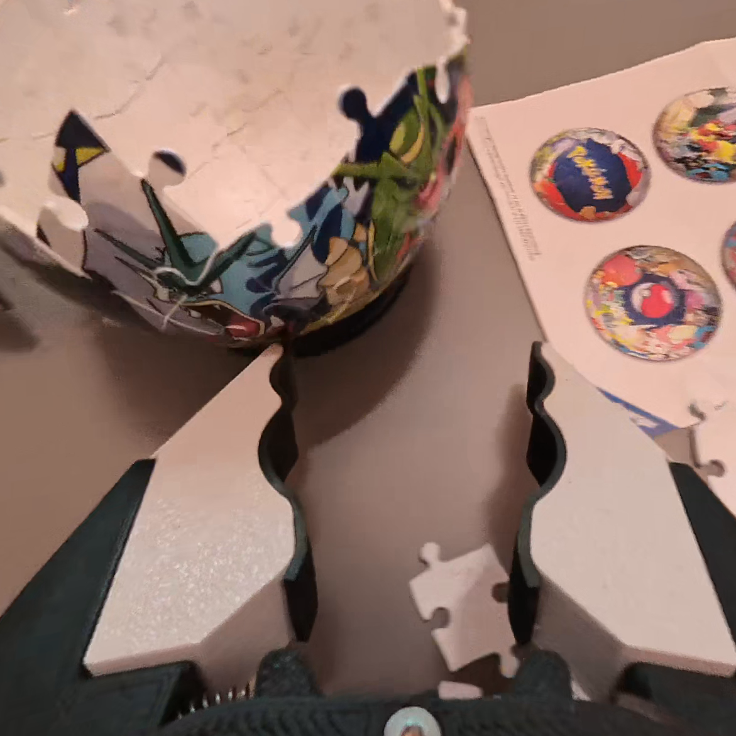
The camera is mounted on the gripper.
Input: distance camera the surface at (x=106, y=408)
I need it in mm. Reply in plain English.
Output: Roughly 189 mm.
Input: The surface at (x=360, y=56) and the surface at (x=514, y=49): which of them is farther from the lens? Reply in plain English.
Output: the surface at (x=514, y=49)
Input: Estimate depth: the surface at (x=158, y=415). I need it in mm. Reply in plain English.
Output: Somewhere near 185 mm.
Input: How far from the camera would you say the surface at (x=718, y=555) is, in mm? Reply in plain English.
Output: That's 67 mm.
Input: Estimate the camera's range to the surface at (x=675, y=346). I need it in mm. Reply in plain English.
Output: Close to 161 mm.
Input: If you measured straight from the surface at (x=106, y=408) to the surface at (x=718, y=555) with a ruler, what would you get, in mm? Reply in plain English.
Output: 187 mm or so.
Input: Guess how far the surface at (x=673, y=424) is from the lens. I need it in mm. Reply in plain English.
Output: Depth: 152 mm.
